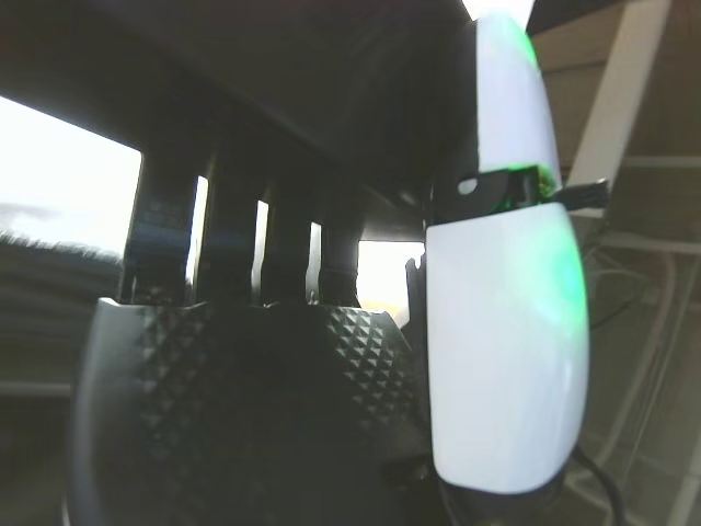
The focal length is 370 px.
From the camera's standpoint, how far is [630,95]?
1.726m

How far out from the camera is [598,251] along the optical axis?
1.741 m

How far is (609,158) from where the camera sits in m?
1.720

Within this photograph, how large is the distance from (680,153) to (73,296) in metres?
2.364

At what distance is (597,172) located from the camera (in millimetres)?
1737

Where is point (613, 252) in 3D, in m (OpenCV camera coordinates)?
(1.206, -0.175, 1.721)

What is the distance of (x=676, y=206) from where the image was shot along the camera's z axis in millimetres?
1658

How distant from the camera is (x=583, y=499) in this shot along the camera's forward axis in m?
1.497

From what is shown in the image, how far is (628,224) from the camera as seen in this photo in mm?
1716

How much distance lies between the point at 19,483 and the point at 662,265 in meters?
2.222

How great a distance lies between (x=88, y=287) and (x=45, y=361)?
15.7cm

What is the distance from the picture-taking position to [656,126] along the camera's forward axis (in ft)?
5.636

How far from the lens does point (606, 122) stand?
1752mm

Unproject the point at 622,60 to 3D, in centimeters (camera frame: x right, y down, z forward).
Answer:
(130.6, -114.4, 176.4)

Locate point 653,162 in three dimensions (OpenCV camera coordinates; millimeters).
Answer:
(1403, -609, 1708)

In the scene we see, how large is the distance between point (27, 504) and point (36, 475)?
0.037 meters
